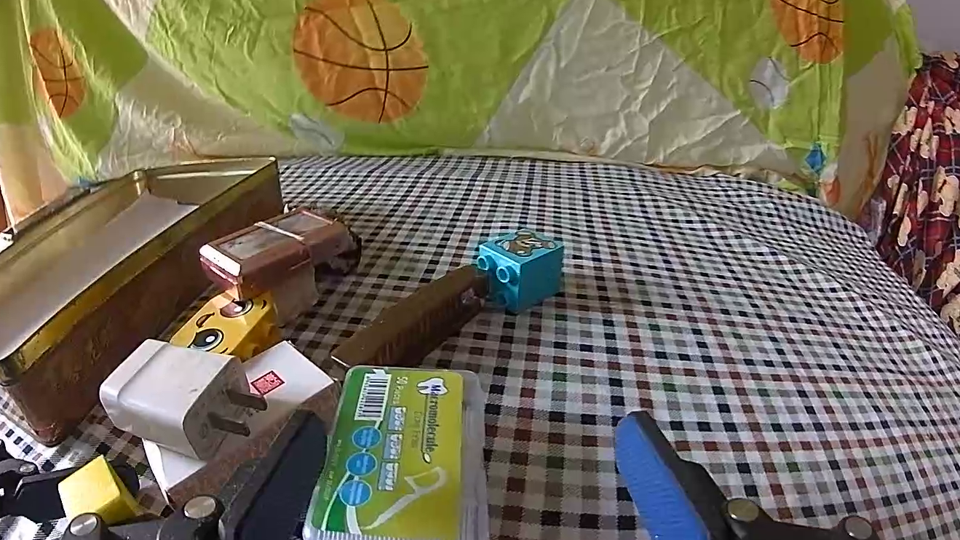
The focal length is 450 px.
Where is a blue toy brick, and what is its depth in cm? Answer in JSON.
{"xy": [522, 263], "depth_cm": 23.0}
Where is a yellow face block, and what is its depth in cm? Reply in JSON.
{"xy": [235, 328], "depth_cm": 17.6}
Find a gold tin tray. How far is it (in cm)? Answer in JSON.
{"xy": [162, 292], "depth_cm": 21.9}
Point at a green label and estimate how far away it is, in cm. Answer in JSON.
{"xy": [392, 456], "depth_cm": 13.1}
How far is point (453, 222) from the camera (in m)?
0.349
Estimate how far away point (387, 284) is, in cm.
26.9
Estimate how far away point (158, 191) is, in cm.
37.9
